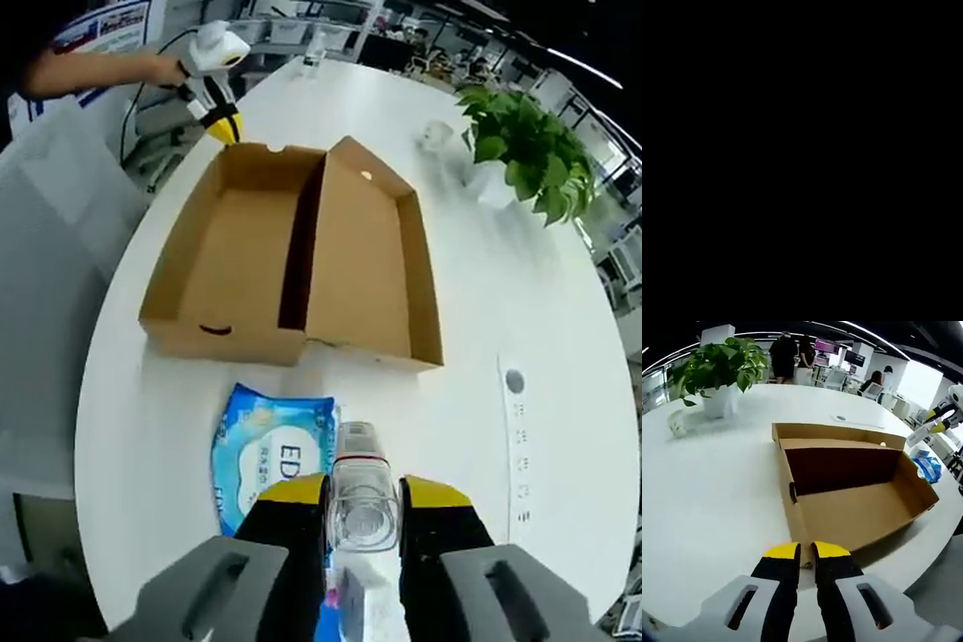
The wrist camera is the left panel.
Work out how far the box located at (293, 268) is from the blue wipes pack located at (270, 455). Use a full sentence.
The real-world distance between the box located at (293, 268) and the blue wipes pack located at (270, 455) is approximately 22.7 cm.
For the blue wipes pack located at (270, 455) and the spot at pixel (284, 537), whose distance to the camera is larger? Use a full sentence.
Between the blue wipes pack located at (270, 455) and the spot at pixel (284, 537), the greater distance from the camera belongs to the blue wipes pack located at (270, 455).
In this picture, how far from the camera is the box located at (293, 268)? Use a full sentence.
The picture puts the box located at (293, 268) at a depth of 36.0 cm.
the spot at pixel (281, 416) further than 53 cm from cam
no
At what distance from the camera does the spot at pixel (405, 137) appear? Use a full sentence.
The depth of the spot at pixel (405, 137) is 61.9 cm.
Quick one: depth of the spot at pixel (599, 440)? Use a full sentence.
The depth of the spot at pixel (599, 440) is 32.6 cm.
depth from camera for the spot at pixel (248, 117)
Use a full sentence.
In this image, the depth of the spot at pixel (248, 117) is roughly 54.6 cm.
